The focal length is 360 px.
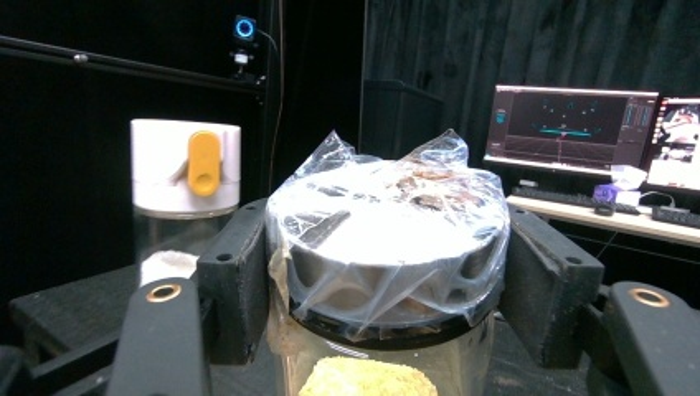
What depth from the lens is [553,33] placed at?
172.7 centimetres

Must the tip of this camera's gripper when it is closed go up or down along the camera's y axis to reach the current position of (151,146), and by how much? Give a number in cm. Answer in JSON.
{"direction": "up", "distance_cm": 3.4}

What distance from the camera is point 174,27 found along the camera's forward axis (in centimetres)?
113.7

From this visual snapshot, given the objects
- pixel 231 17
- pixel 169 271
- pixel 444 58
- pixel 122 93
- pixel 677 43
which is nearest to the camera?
pixel 169 271

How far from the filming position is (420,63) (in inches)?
82.07

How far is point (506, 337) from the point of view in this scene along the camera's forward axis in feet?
0.841

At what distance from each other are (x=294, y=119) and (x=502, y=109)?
93.5 cm

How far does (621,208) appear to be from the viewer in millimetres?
1313

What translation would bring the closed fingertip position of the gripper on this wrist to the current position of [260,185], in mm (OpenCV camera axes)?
(-390, -58, 1422)

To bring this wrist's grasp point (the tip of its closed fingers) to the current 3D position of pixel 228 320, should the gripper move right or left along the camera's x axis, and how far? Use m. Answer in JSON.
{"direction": "left", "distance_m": 0.033}

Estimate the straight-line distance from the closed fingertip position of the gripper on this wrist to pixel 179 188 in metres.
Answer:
0.127

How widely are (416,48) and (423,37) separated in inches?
2.78

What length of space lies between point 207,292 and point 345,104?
4.411 feet

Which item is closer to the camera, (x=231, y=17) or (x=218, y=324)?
(x=218, y=324)

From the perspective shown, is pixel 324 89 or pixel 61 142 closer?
pixel 61 142

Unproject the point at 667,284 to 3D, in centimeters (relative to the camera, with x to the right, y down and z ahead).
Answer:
(131.3, 35.9, 146.9)

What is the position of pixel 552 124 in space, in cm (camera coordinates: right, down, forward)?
(87.7, -31.7, 154.2)

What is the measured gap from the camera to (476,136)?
1.957 metres

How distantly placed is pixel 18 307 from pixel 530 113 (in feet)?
5.705

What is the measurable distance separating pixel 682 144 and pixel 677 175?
0.118 m

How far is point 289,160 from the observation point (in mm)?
1510

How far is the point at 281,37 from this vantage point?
1392mm

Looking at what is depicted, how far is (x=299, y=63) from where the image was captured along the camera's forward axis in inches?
56.39

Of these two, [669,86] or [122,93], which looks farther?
[669,86]

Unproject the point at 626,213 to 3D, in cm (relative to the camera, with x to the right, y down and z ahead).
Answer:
(100.9, 5.8, 129.5)

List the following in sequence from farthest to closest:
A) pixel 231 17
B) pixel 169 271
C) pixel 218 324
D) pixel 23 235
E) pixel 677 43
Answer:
pixel 677 43
pixel 231 17
pixel 23 235
pixel 169 271
pixel 218 324

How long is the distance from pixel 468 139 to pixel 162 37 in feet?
5.004
